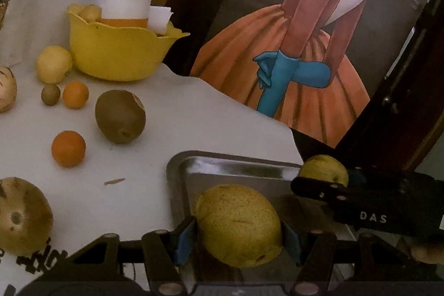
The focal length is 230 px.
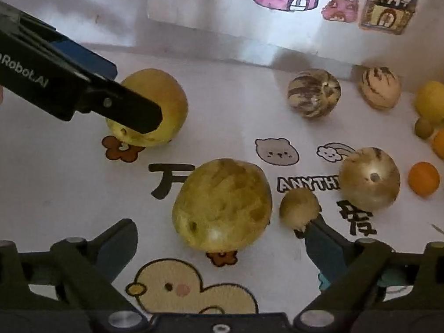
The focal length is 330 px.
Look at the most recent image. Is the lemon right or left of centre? right
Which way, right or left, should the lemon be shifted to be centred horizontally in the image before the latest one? right
